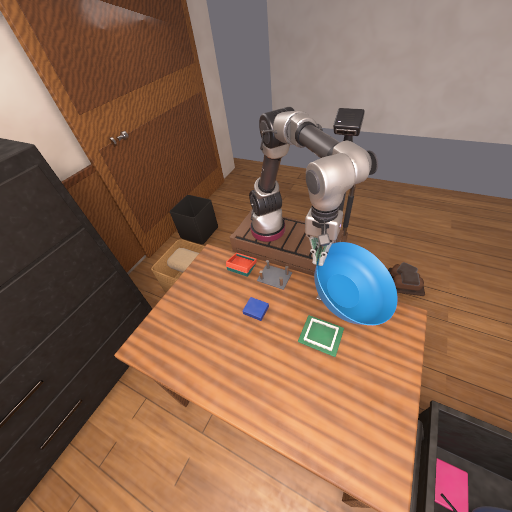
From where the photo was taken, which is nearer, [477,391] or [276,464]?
[276,464]

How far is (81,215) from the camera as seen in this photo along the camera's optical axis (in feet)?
4.17

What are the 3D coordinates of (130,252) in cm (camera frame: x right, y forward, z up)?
(-112.6, 238.1, 3.1)

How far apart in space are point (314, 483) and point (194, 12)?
11.620 feet

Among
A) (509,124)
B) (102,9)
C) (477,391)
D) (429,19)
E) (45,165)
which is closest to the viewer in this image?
(45,165)

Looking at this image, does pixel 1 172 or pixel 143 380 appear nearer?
pixel 1 172

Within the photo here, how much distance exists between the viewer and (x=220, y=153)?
3237mm

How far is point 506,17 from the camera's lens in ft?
8.72

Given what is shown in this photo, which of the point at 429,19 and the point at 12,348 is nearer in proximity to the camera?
the point at 12,348

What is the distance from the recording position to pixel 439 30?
2.92 meters

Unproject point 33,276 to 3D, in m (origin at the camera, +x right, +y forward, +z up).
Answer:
(-0.963, 1.148, -0.089)

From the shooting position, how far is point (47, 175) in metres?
1.10

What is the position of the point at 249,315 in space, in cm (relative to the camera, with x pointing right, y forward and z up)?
(-2.8, 113.4, -25.4)

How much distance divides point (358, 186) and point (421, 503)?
2746mm

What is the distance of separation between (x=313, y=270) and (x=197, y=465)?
1233 mm

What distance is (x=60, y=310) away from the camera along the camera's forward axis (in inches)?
51.00

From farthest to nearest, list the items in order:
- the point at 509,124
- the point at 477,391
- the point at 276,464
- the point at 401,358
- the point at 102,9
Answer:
the point at 509,124, the point at 102,9, the point at 477,391, the point at 276,464, the point at 401,358

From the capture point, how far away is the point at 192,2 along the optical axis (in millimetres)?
2289

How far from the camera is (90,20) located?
1.60 m

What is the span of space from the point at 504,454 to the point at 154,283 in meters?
2.38

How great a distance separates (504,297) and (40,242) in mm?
2864

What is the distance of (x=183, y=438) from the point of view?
1.53 meters

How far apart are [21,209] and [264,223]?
99.3 cm
